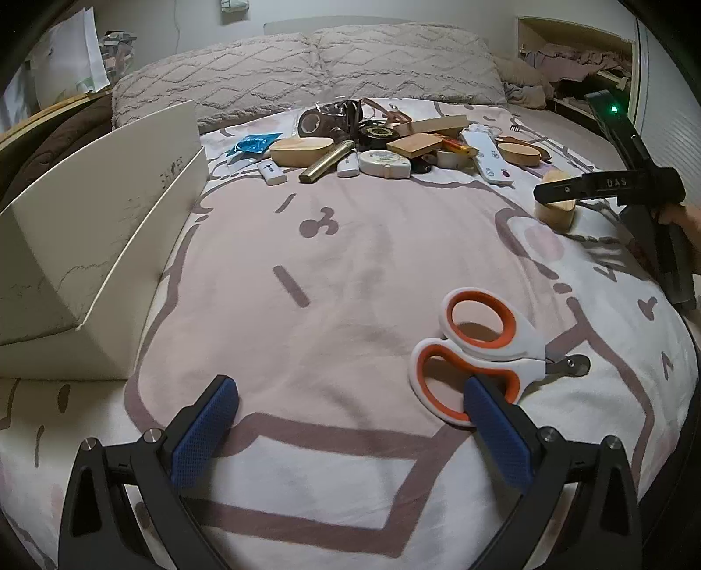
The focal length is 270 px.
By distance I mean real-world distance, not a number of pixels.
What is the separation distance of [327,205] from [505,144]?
0.307 metres

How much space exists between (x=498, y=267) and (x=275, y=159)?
278mm

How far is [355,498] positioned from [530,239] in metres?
0.201

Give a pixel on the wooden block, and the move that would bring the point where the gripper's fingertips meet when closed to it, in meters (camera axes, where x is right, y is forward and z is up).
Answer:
(557,211), offset (0.188, 0.047, 0.116)

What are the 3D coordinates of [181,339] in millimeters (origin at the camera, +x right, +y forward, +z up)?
(-92, 128, -21)

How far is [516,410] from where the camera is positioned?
73mm

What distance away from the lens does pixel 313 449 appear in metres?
0.091

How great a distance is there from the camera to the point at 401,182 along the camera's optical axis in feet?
0.777

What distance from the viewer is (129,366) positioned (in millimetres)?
116

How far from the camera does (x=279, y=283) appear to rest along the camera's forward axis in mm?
152

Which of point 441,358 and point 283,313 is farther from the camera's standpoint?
point 283,313

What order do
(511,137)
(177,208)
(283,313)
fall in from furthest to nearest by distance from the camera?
1. (511,137)
2. (177,208)
3. (283,313)

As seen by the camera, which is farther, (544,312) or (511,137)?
(511,137)

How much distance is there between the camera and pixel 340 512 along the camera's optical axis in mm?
74

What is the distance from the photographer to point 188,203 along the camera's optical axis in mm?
232

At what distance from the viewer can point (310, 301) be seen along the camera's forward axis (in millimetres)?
142

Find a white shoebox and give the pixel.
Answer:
[101, 237]

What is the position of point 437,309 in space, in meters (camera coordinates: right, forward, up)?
(0.046, 0.132, -0.004)

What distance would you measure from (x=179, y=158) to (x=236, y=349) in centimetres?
22.5
